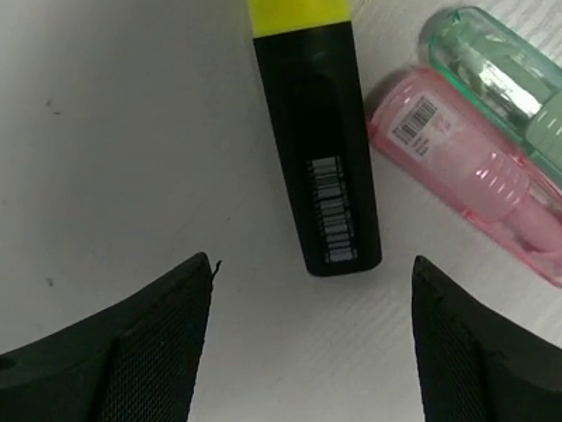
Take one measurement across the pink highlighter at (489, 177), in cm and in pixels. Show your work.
Real size ≈ 2.4 cm
Edges: (461, 214), (514, 147)
Apparent size = √((514 - 461)² + (214 - 147)²) = 85 px
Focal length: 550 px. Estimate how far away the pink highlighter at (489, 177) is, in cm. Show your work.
Distance from the camera = focal length × real size / apparent size = 550 × 2.4 / 85 = 15.5 cm
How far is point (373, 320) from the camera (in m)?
0.183
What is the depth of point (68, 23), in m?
0.160
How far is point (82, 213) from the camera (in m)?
0.176
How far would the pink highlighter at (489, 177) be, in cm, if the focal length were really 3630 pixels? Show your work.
Distance from the camera = focal length × real size / apparent size = 3630 × 2.4 / 85 = 102.5 cm
